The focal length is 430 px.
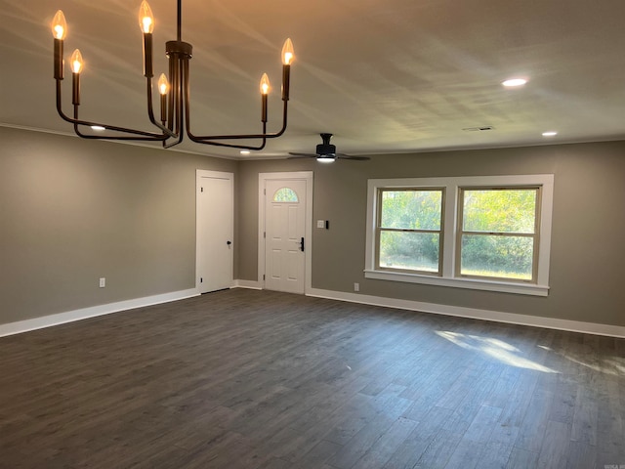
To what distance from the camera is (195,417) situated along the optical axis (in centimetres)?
313

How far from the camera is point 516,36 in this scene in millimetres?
2146

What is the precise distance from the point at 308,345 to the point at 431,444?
217cm

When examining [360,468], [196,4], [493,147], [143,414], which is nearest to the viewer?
[196,4]

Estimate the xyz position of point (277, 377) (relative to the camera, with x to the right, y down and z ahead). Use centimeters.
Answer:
(-32, 131, 391)

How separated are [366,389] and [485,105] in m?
2.61

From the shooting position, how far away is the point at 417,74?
279 cm

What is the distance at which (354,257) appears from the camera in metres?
7.10

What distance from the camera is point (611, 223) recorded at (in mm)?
5289

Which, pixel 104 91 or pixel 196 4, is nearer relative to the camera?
pixel 196 4

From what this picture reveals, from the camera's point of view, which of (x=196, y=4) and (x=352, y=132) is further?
(x=352, y=132)

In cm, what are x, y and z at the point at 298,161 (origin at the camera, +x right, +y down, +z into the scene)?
(-25, -129, 759)

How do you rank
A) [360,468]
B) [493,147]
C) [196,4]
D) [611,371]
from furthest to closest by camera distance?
[493,147], [611,371], [360,468], [196,4]

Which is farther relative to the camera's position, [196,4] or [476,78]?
[476,78]

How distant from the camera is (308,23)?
2.05 meters

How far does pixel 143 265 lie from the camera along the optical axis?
6.45 m

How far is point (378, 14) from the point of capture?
1.94 m

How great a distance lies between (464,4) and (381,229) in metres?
5.21

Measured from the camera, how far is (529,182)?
5.70 m

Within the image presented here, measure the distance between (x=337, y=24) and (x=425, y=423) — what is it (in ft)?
8.87

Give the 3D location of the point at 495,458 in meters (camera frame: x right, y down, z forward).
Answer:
(1.15, 1.40, 2.68)

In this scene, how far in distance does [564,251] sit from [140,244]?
5.90m

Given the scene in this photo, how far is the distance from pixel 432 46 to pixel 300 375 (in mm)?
2952
